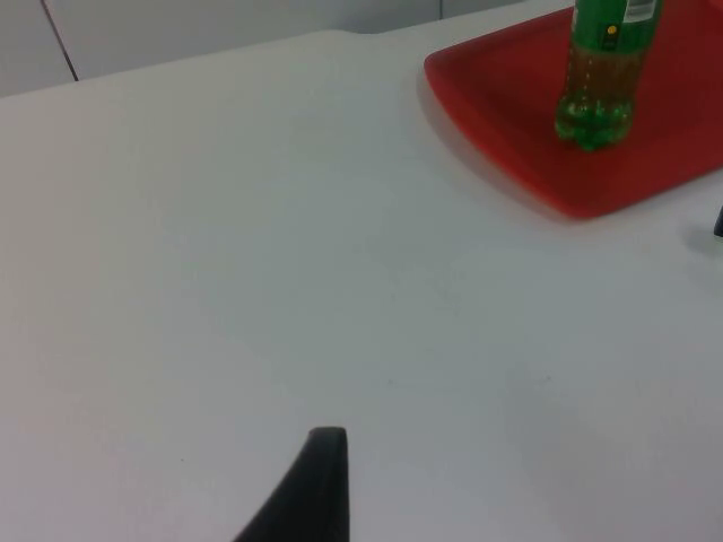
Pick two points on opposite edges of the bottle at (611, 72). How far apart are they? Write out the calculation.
Real span ≈ 5.3 cm
Edge pixels: (569, 65), (639, 77)
Span in the image = √((639 − 569)² + (77 − 65)²) = 71 px
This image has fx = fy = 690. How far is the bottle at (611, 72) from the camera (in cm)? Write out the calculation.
Depth = focal length × real span / span in the image = 690 × 5.3 / 71 = 51.5 cm
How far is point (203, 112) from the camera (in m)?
0.660
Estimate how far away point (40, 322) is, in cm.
50.3
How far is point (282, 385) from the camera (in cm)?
45.7
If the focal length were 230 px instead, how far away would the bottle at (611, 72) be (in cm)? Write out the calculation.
Depth = focal length × real span / span in the image = 230 × 5.3 / 71 = 17.2 cm
